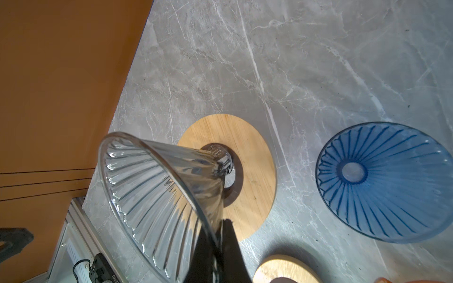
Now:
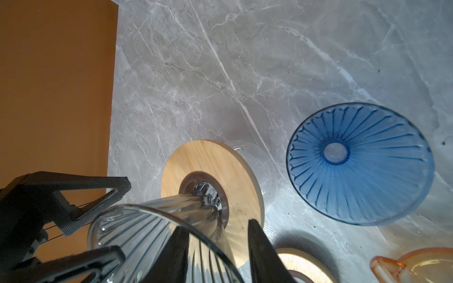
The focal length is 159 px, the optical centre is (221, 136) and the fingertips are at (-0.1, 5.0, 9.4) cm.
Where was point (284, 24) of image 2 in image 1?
[326, 43]
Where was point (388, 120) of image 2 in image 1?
[425, 147]
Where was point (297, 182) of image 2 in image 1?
[322, 188]
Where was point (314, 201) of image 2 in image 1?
[336, 209]
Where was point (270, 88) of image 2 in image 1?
[300, 98]
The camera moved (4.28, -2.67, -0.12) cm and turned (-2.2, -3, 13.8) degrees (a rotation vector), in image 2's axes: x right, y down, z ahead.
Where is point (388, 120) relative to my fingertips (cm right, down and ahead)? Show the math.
In image 1: (425, 147)
Lens distortion: small
With the camera's turn undone = (425, 147) rotated by (2.2, 3, -13.8) degrees = (445, 88)
Parallax in x = 445 - 388 = 57 px
Pixels from centre = 445 - 221 = 224 px
Depth = (focal length * move right - pixels from centre * move ahead) / parallax = (159 * 4.28 - 224 * (-0.12)) / 57 = (680.52 - (-26.88)) / 57 = 707.4 / 57 = 12.4 cm
Right of the camera = (x - centre x) * depth / focal length = (388 - 221) * 12.4 / 159 = 13.0 cm
Down from the camera = (y - centre y) * depth / focal length = (120 - 136) * 12.4 / 159 = -1.2 cm
From the fingertips = (right, down, depth) - fingertips = (13.0, -1.2, 12.4) - (-0.1, 5.0, 9.4) = (13.1, -6.2, 3.0) cm
Between the fingers? no
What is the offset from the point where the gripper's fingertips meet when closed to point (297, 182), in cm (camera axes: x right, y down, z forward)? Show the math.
In image 1: (322, 188)
Lens distortion: small
With the camera's turn undone = (322, 188) rotated by (2.2, 3, -13.8) degrees = (342, 156)
Parallax in x = 342 - 297 = 45 px
Pixels from centre = 342 - 221 = 121 px
Depth = (focal length * move right - pixels from centre * move ahead) / parallax = (159 * 4.28 - 121 * (-0.12)) / 45 = (680.52 - (-14.52)) / 45 = 695.04 / 45 = 15.4 cm
Right of the camera: about 7.4 cm
Down from the camera: about 4.2 cm
From the fingertips = (right, down, depth) - fingertips = (7.4, 4.2, 15.4) - (-0.1, 5.0, 9.4) = (7.5, -0.8, 6.0) cm
Between the fingers? no
